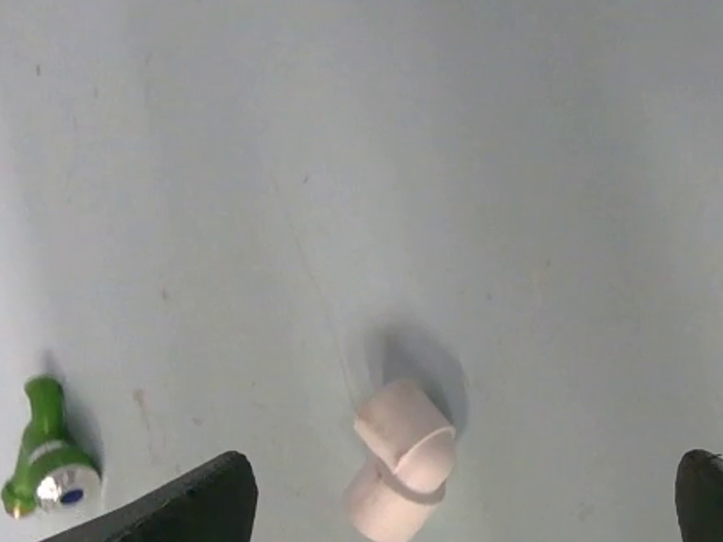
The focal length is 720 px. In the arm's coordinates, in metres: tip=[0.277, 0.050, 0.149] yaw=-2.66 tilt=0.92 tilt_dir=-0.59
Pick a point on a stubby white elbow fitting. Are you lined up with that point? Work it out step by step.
Stubby white elbow fitting: pixel (388, 512)
Where the gripper would land if it went straight down: (672, 387)
Error right in the picture ≈ -0.110 m
Error up in the picture ≈ -0.057 m
Picture right, in the arm's axes = (cos(yaw), sin(yaw)) = (cos(-2.66), sin(-2.66)) = (-0.886, -0.463)
Picture up, in the arm's axes = (-sin(yaw), cos(yaw)) = (0.463, -0.886)
Move = error right × picture right + error up × picture up = -0.110 × (-0.886, -0.463) + (-0.057) × (0.463, -0.886) = (0.071, 0.101) m
Goal = tip + move = (0.277, 0.050) + (0.071, 0.101) = (0.348, 0.151) m
Distance to move = √(0.071² + 0.101²) = 0.123 m
Lined up (within 0.02 m)? 0.123 ≥ 0.02, so no
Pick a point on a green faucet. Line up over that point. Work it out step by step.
Green faucet: pixel (57, 479)
Where the gripper would land if it went straight down: (672, 387)
Error right in the picture ≈ -0.376 m
Error up in the picture ≈ -0.076 m
Picture right, in the arm's axes = (cos(yaw), sin(yaw)) = (cos(-2.66), sin(-2.66)) = (-0.886, -0.463)
Picture up, in the arm's axes = (-sin(yaw), cos(yaw)) = (0.463, -0.886)
Move = error right × picture right + error up × picture up = -0.376 × (-0.886, -0.463) + (-0.076) × (0.463, -0.886) = (0.298, 0.241) m
Goal = tip + move = (0.277, 0.050) + (0.298, 0.241) = (0.575, 0.291) m
Distance to move = √(0.298² + 0.241²) = 0.383 m
Already lined up (within 0.02 m)? 0.383 ≥ 0.02, so no
